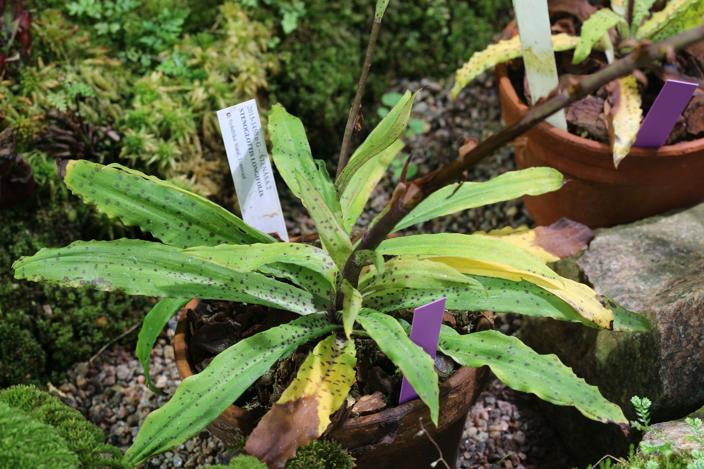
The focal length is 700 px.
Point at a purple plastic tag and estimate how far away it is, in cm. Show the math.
Position in the image: (424, 338)
Endpoints: (403, 403), (435, 300)
Size in pixels = sqrt((435 - 403)^2 + (403 - 300)^2) = 108 px
Physical size: about 5.3 cm
Distance = focal length * physical size / size in pixels = 700 * 5.3 / 108 = 34.4 cm
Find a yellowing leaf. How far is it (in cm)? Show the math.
Position in the image: (567, 294)
Endpoints: (362, 271), (612, 313)
Size in pixels = sqrt((612 - 362)^2 + (313 - 271)^2) = 254 px
Physical size: about 13.8 cm
Distance = focal length * physical size / size in pixels = 700 * 13.8 / 254 = 38.0 cm
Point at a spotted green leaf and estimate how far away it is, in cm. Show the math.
Position in the image: (156, 274)
Endpoints: (15, 261), (312, 297)
Size in pixels = sqrt((312 - 15)^2 + (297 - 261)^2) = 299 px
Physical size: about 16.1 cm
Distance = focal length * physical size / size in pixels = 700 * 16.1 / 299 = 37.7 cm
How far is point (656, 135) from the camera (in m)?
0.480
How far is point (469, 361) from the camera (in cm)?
36.4
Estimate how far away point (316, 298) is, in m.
0.399
